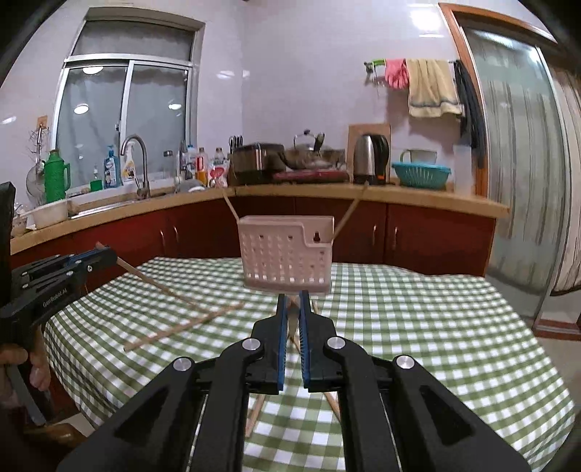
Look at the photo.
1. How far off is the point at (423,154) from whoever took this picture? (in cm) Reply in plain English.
The point at (423,154) sits 81.5 centimeters from the camera.
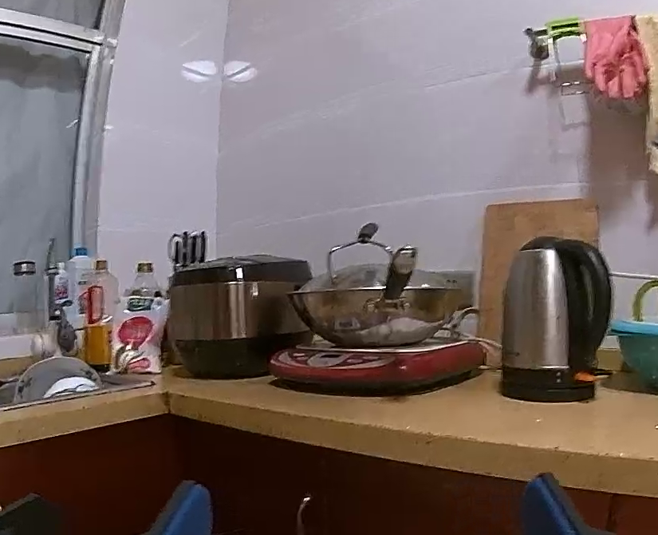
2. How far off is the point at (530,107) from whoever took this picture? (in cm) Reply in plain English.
The point at (530,107) sits 100.2 centimeters from the camera.
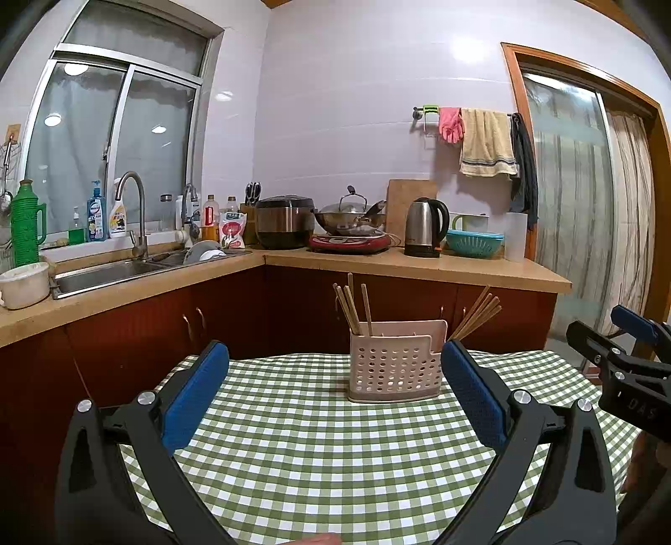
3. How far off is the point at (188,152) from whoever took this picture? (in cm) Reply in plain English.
The point at (188,152) sits 126.0 centimeters from the camera.
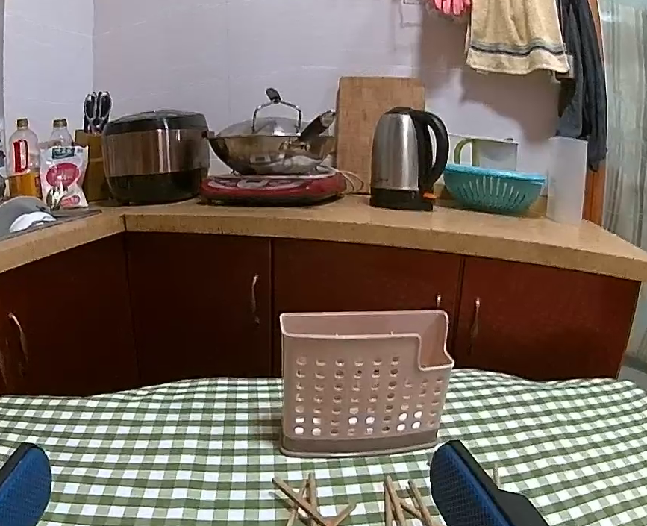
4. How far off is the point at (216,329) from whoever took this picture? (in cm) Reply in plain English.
The point at (216,329) sits 96.6 centimeters from the camera.
